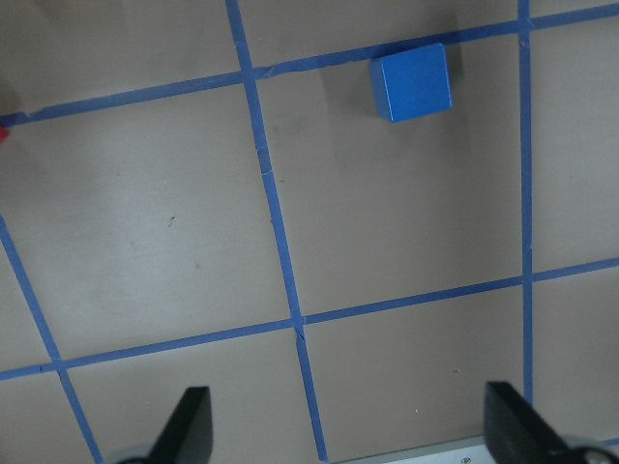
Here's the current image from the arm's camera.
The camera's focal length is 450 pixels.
* **fingertip distance (the blue block):** 26.0 cm
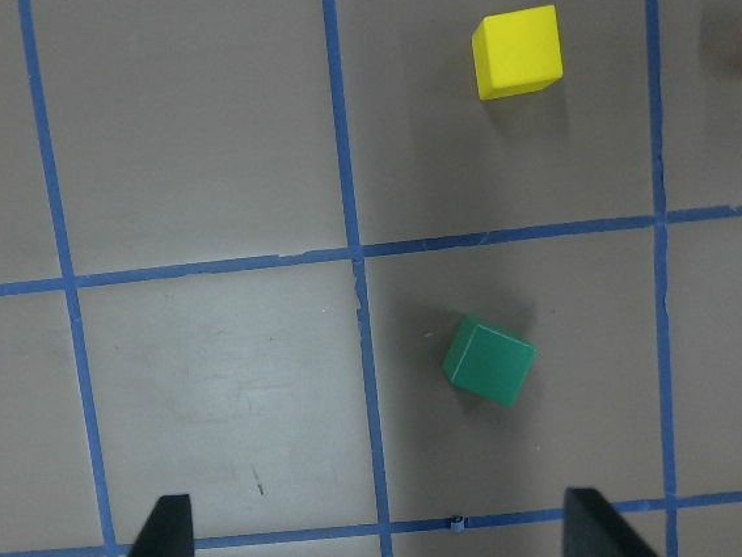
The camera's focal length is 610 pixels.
* **fingertip distance (the green cube):** 30.8 cm
